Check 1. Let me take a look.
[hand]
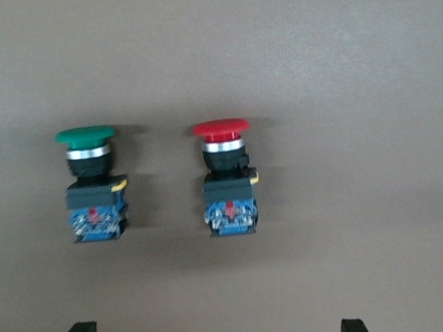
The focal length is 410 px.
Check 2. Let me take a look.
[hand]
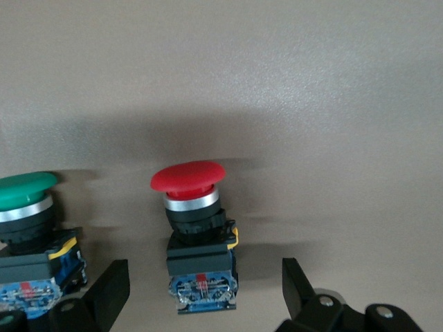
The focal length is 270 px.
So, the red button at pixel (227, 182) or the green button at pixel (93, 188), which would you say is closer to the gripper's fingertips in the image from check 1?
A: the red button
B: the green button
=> A
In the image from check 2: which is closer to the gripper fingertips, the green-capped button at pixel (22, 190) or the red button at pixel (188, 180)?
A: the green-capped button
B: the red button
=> B
